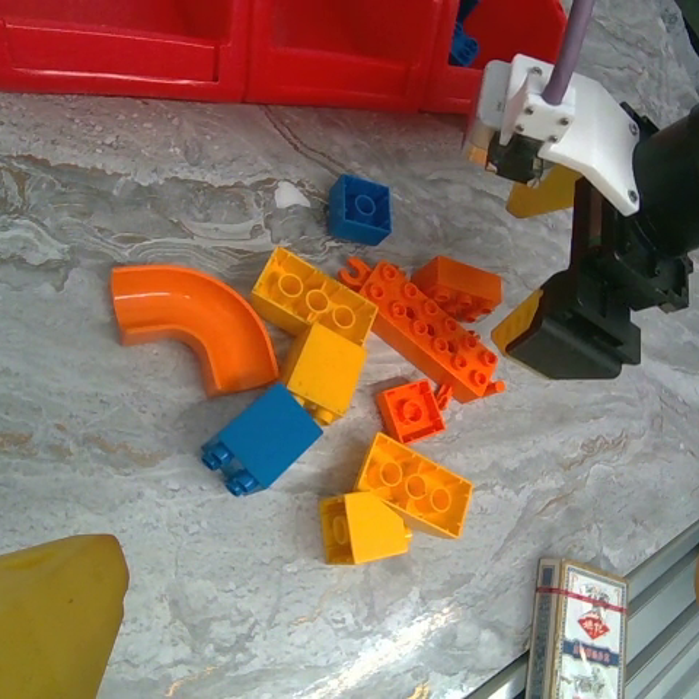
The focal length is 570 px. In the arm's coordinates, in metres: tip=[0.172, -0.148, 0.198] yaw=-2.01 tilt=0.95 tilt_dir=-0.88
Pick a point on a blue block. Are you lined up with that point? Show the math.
Blue block: pixel (258, 444)
Spot straight below the gripper: (184, 572)
Error right in the image ~ 0.019 m
Error up in the image ~ 0.052 m
Image right, in the arm's axes = (cos(yaw), sin(yaw)) = (cos(-2.01), sin(-2.01)) = (-0.425, -0.905)
Image up, in the arm's axes = (-sin(yaw), cos(yaw)) = (0.905, -0.425)
Move = error right * image right + error up * image up = 0.019 * (-0.425, -0.905) + 0.052 * (0.905, -0.425) = (0.039, -0.039) m
Goal = tip + move = (0.172, -0.148) + (0.039, -0.039) = (0.211, -0.187) m
Length of the move = sqrt(0.039**2 + (-0.039)**2) = 0.055 m
Lined up (within 0.02 m)? 0.055 >= 0.02, so no
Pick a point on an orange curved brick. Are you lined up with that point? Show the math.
Orange curved brick: pixel (165, 302)
Spot straight below the gripper: (184, 572)
Error right in the image ~ -0.027 m
Error up in the image ~ 0.117 m
Image right, in the arm's axes = (cos(yaw), sin(yaw)) = (cos(-2.01), sin(-2.01)) = (-0.425, -0.905)
Image up, in the arm's axes = (-sin(yaw), cos(yaw)) = (0.905, -0.425)
Move = error right * image right + error up * image up = -0.027 * (-0.425, -0.905) + 0.117 * (0.905, -0.425) = (0.117, -0.025) m
Goal = tip + move = (0.172, -0.148) + (0.117, -0.025) = (0.289, -0.173) m
Length of the move = sqrt(0.117**2 + (-0.025)**2) = 0.120 m
Lined up (within 0.02 m)? 0.120 >= 0.02, so no
